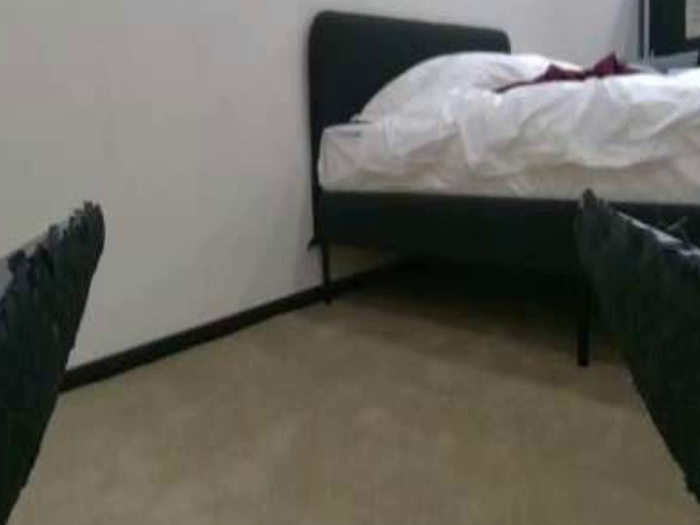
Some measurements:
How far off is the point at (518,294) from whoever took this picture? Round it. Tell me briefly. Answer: The point at (518,294) has a depth from the camera of 2.2 m.
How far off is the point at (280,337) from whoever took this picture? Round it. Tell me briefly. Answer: The point at (280,337) has a depth from the camera of 1.9 m.
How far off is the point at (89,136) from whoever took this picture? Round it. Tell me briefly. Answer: The point at (89,136) has a depth from the camera of 1.6 m.
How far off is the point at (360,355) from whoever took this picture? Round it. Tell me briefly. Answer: The point at (360,355) has a depth from the camera of 1.7 m.
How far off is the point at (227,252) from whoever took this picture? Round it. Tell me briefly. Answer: The point at (227,252) has a depth from the camera of 1.9 m.
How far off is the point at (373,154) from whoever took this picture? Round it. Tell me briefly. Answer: The point at (373,154) has a depth from the camera of 2.0 m.
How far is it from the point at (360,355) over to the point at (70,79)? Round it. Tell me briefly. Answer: The distance of the point at (360,355) from the point at (70,79) is about 1.0 m.
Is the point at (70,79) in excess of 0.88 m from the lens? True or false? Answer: True
